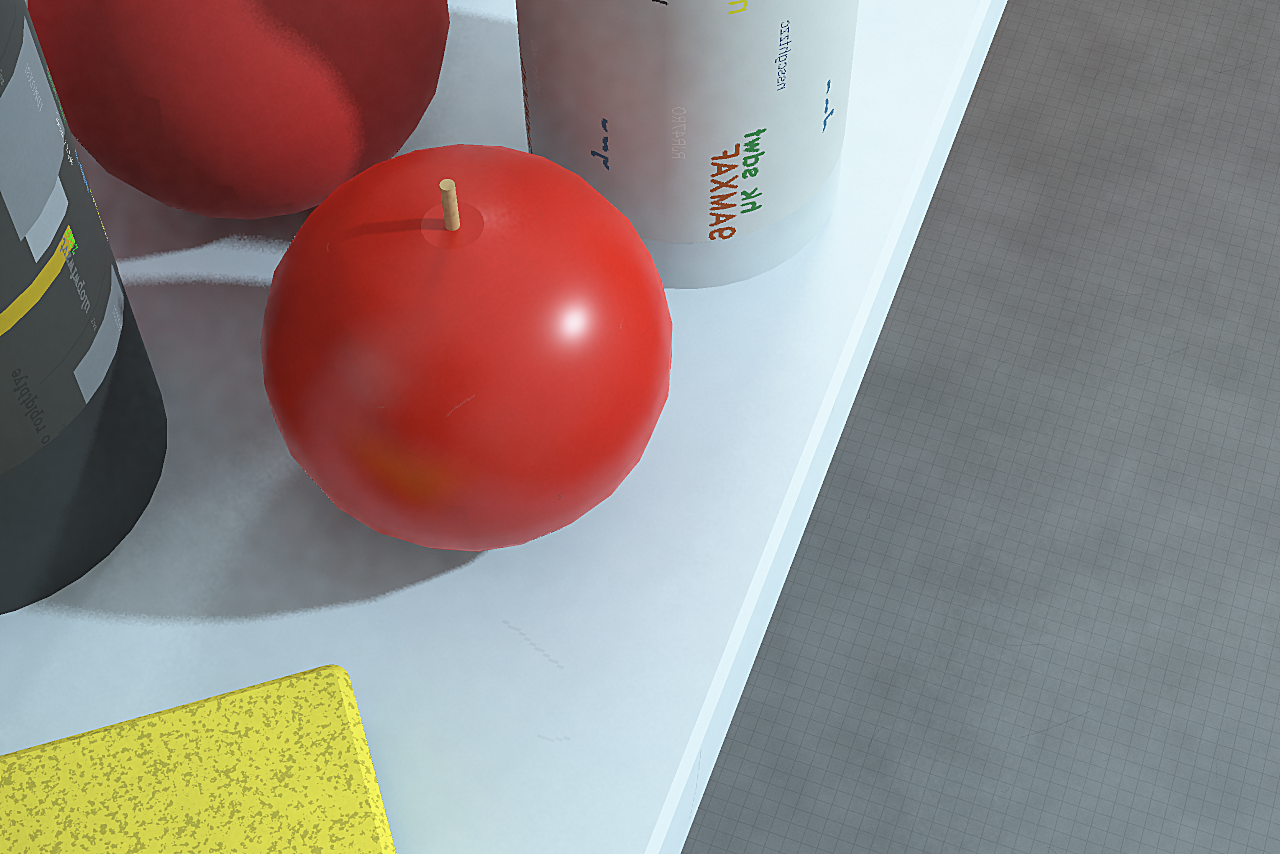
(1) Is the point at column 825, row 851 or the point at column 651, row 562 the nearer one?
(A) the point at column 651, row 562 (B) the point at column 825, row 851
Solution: (A)
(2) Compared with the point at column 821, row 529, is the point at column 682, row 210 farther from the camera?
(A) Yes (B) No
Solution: (B)
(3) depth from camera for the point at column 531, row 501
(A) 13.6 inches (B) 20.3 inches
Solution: (A)
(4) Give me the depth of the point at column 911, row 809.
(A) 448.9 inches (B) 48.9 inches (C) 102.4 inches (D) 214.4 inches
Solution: (B)
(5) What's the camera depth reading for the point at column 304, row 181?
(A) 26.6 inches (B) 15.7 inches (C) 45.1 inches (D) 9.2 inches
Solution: (B)
